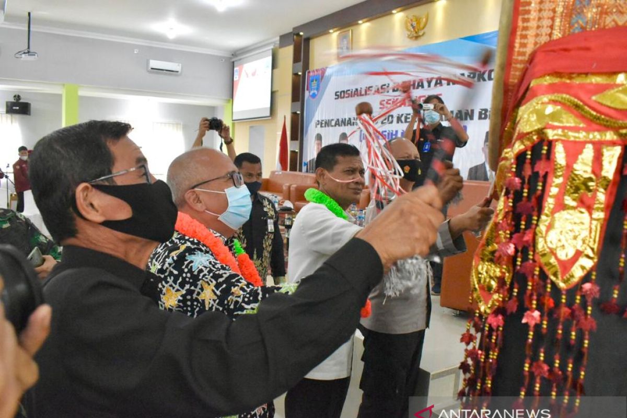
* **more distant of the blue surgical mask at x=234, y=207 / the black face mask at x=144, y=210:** The blue surgical mask.
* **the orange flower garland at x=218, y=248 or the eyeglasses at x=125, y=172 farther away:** The orange flower garland.
